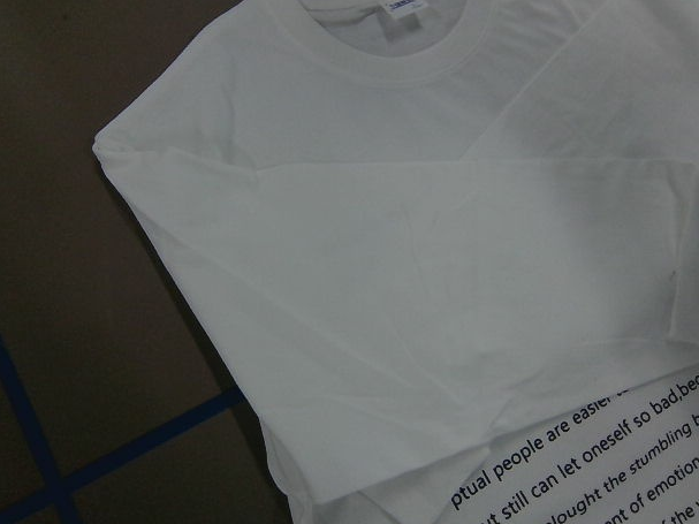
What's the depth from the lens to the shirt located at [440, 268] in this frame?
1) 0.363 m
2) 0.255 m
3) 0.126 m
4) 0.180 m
1
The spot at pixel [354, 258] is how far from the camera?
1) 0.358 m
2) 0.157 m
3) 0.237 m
1
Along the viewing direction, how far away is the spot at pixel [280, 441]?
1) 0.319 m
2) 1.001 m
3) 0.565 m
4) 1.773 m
1
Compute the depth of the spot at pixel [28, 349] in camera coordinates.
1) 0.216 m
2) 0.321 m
2
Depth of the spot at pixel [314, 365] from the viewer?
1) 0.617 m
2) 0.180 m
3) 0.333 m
3
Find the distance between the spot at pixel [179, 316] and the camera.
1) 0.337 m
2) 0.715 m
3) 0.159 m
1
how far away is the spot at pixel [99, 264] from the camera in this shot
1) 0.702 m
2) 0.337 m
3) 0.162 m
2
